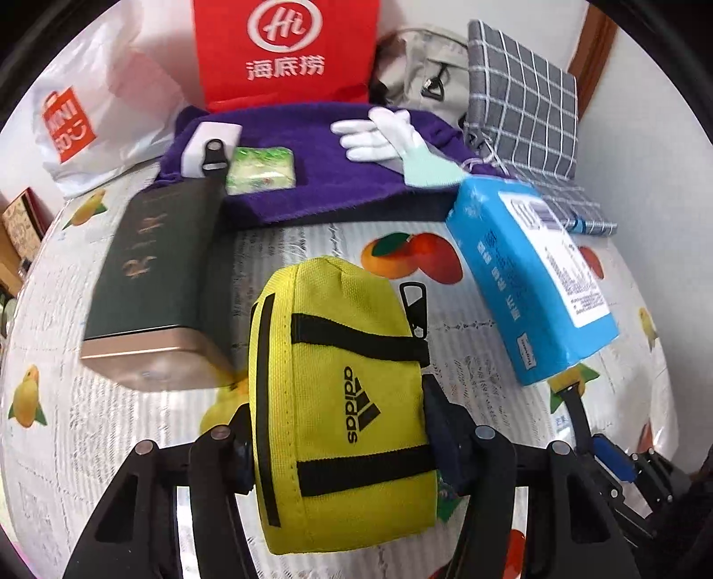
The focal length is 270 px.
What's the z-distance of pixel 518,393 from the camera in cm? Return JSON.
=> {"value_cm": 16.4}
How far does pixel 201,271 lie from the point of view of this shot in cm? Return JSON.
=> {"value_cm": 11.8}
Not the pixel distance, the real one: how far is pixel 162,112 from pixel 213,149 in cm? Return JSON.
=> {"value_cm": 14.9}
